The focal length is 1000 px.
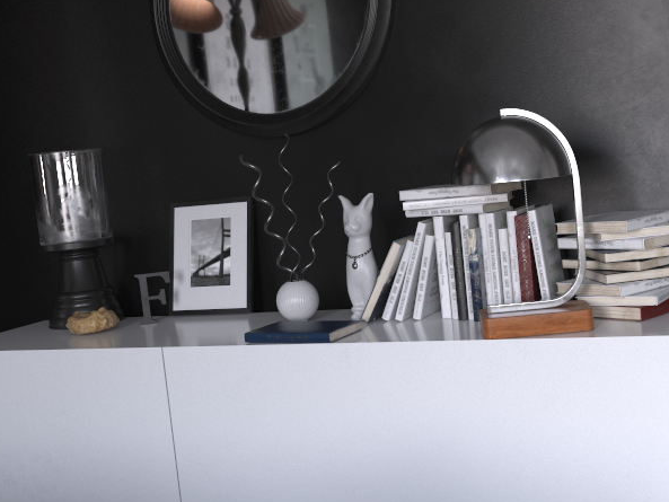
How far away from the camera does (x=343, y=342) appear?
2.77 metres

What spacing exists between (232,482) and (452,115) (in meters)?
1.33

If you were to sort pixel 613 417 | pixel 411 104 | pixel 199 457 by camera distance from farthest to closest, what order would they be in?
pixel 411 104 > pixel 199 457 > pixel 613 417

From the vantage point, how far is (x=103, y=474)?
10.4ft

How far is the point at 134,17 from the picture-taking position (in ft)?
12.1

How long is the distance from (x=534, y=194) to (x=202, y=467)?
4.33 feet

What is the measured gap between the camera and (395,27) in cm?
326

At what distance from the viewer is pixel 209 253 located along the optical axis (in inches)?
142

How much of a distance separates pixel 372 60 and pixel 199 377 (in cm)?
116

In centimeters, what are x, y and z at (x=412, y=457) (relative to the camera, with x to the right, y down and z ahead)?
(21, 56, 271)

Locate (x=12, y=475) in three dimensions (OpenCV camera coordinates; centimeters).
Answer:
(-104, 73, 331)

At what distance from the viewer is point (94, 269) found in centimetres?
365

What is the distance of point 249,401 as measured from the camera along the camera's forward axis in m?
2.90

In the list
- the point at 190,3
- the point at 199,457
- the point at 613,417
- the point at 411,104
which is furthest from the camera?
the point at 190,3

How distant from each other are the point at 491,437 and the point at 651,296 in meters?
0.56

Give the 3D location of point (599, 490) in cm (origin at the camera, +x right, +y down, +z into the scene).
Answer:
(67, 61, 250)

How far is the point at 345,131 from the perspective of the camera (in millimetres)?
3382

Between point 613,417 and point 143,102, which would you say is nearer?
point 613,417

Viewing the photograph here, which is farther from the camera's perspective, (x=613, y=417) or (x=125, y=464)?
(x=125, y=464)

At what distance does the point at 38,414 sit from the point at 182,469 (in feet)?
1.77

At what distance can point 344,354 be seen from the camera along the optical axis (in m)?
2.76

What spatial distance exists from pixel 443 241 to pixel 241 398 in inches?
29.3

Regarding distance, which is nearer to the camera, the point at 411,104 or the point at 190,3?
the point at 411,104
